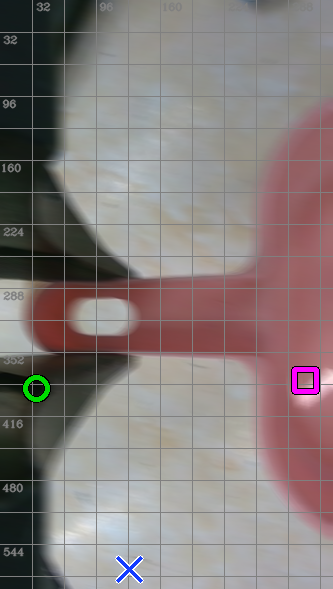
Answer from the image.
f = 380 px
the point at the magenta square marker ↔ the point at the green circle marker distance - 0.106 m
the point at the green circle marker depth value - 0.068 m
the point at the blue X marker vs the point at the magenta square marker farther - the point at the blue X marker
